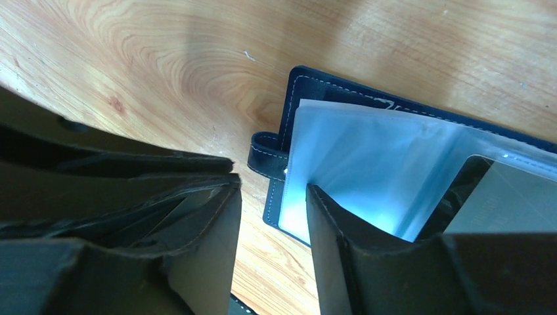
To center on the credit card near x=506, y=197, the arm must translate right.
